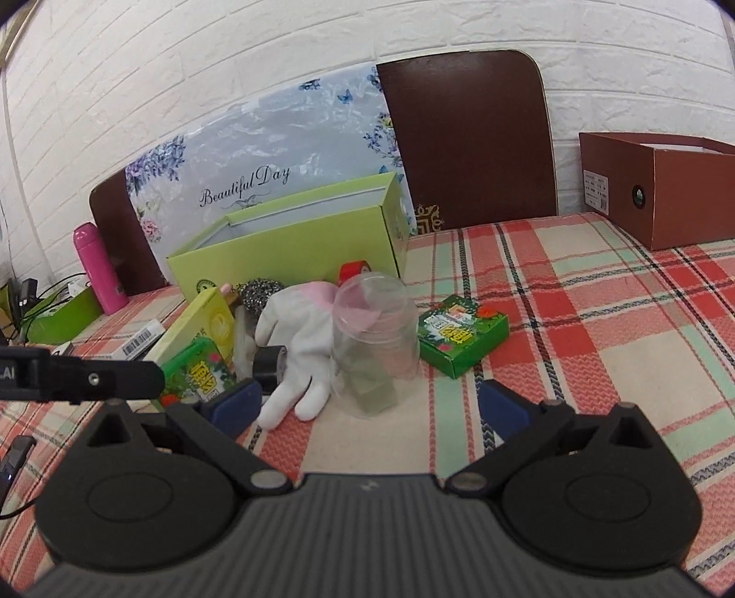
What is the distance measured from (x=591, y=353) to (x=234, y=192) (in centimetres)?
50.7

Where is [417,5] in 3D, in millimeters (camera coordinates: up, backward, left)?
(399, -335, -67)

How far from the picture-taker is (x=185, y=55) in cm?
39.7

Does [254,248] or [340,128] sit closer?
[254,248]

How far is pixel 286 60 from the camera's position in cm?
39.8

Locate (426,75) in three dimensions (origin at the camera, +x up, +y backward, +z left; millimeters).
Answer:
(287, -371, -76)

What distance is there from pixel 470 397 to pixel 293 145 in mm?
400

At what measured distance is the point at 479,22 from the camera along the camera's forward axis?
0.335 meters

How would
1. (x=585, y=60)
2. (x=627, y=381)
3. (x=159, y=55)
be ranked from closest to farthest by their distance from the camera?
(x=627, y=381)
(x=585, y=60)
(x=159, y=55)

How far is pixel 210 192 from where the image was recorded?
49.2cm

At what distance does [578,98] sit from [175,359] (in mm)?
569

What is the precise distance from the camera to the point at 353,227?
0.317 m

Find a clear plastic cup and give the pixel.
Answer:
[375, 341]

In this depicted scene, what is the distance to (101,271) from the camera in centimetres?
54.3

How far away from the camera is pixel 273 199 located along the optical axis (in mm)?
485

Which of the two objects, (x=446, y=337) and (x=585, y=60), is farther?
(x=585, y=60)

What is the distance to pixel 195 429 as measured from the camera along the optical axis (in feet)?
0.230

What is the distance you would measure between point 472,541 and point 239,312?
0.334 m
